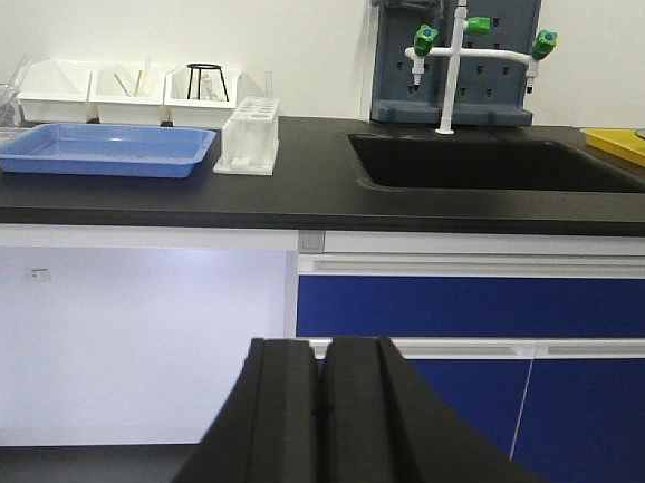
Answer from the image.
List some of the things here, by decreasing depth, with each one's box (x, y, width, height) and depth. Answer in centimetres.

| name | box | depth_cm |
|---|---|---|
| white plastic bin | [18, 60, 79, 63] | 133.7 |
| white plastic bin | [89, 64, 82, 61] | 131.3 |
| white plastic bin | [164, 65, 78, 64] | 123.3 |
| white plastic bin | [213, 97, 66, 78] | 94.0 |

